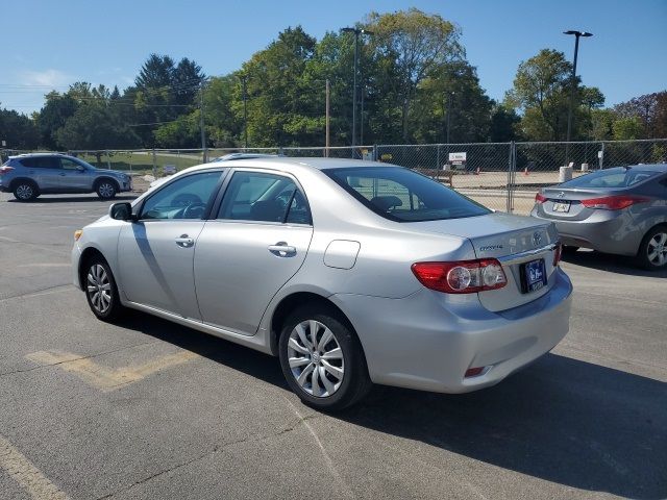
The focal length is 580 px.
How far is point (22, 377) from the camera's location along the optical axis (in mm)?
4387

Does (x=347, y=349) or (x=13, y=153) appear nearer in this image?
(x=347, y=349)

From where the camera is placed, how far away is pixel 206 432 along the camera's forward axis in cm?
352

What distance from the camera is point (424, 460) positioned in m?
3.20

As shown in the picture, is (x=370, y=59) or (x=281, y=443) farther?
(x=370, y=59)

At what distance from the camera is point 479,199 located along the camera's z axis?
17984 mm

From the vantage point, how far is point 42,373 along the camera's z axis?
4.47 meters

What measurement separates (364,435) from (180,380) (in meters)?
1.56

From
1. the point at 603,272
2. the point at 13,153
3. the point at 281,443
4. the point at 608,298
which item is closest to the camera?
the point at 281,443

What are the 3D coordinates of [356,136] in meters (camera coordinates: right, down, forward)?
(2.66, -12.81, 66.12)

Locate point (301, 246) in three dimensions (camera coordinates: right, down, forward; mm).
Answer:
(-206, -24, 3789)

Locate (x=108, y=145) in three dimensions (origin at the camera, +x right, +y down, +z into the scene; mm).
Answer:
(-30495, -14222, 79250)

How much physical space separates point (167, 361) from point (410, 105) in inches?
2731

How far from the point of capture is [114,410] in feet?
12.5

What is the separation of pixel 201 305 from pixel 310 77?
71074mm

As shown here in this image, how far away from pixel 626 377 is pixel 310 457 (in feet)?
8.42

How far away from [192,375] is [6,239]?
927 cm

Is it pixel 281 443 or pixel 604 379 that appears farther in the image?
pixel 604 379

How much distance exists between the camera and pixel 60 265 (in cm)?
886

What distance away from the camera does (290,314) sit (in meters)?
3.91

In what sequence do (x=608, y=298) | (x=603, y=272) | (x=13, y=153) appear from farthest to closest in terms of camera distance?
(x=13, y=153) → (x=603, y=272) → (x=608, y=298)

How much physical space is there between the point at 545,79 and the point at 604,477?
202ft

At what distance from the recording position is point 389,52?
222 ft
